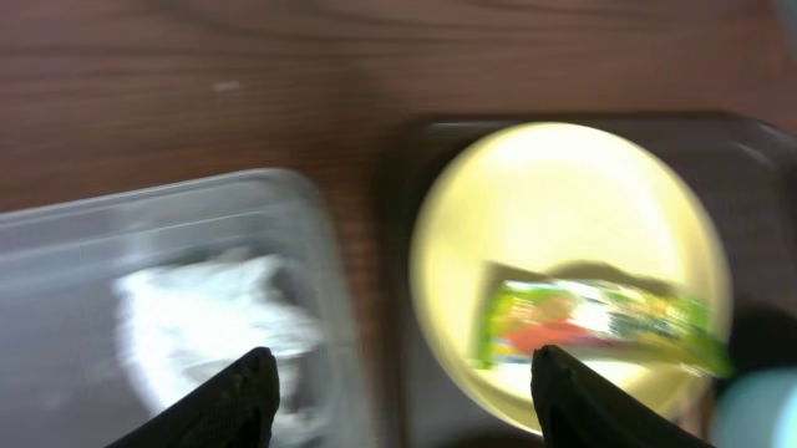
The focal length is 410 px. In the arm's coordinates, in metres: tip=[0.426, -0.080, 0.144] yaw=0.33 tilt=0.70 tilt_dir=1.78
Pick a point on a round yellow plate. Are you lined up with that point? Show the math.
Round yellow plate: at (554, 197)
Going straight down, the gripper lands at: (375, 340)
Gap right in the picture ≈ 0.115 m
Gap up in the picture ≈ 0.092 m
Picture right, in the arm's axes = (cos(yaw), sin(yaw)) = (cos(0.33), sin(0.33)) = (0.946, 0.324)
Picture up, in the arm's axes = (-sin(yaw), cos(yaw)) = (-0.324, 0.946)
Move = gap right × picture right + gap up × picture up = 0.115 × (0.946, 0.324) + 0.092 × (-0.324, 0.946) = (0.079, 0.124) m
New position = tip + move = (0.426, -0.080) + (0.079, 0.124) = (0.505, 0.044) m
Length of the move = √(0.079² + 0.124²) = 0.147 m
Lined up (within 0.02 m)? 0.147 ≥ 0.02, so no
